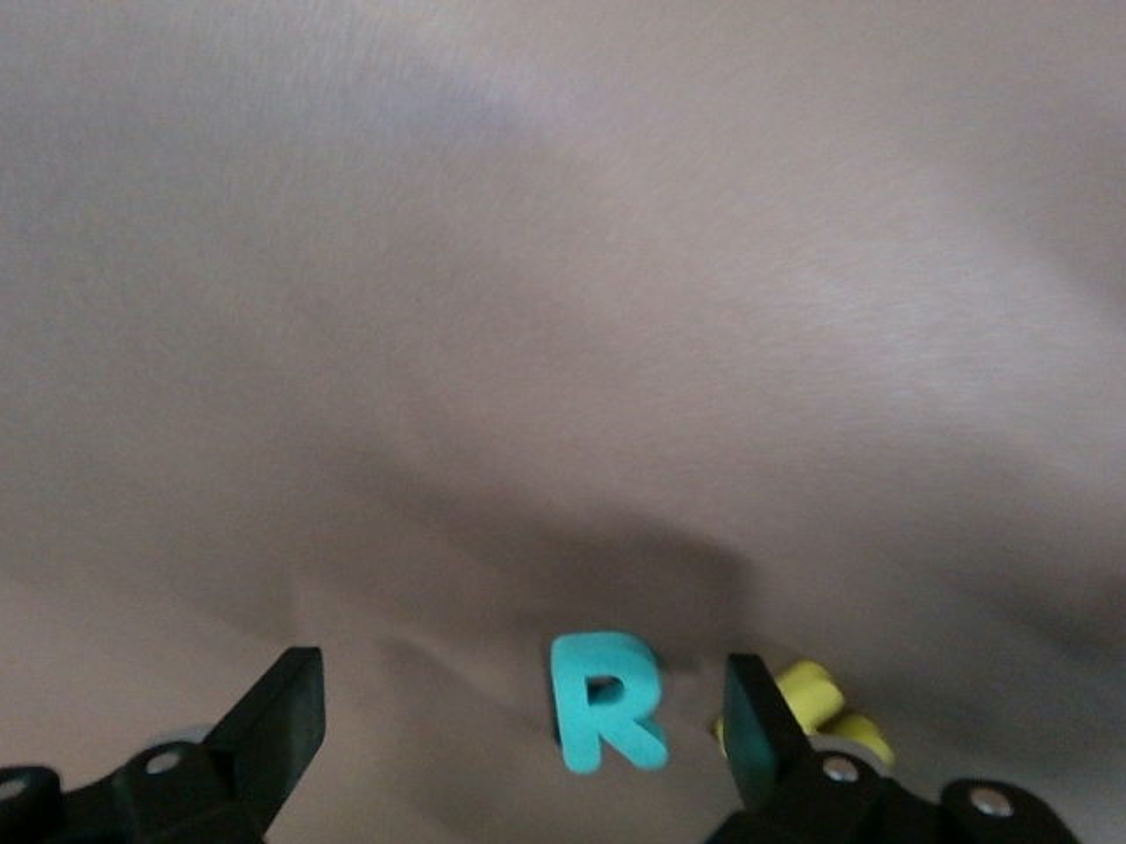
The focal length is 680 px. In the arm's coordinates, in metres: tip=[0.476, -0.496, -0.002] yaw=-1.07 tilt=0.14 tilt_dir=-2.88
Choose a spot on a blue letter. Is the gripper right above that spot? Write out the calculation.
Blue letter: at (611, 711)
Where the gripper would land: (527, 677)
Error right in the picture ~ 0.020 m
Error up in the picture ~ -0.004 m
Picture right, in the arm's axes = (cos(yaw), sin(yaw)) = (cos(-1.07), sin(-1.07)) = (0.480, -0.877)
Picture up, in the arm's axes = (-sin(yaw), cos(yaw)) = (0.877, 0.480)
Move = error right * picture right + error up * picture up = 0.020 * (0.480, -0.877) + (-0.004) * (0.877, 0.480) = (0.006, -0.019) m
New position = tip + move = (0.476, -0.496) + (0.006, -0.019) = (0.482, -0.515) m
Distance to move = sqrt(0.006**2 + (-0.019)**2) = 0.01992 m
Lined up (within 0.02 m)? 0.01992 < 0.02, so yes
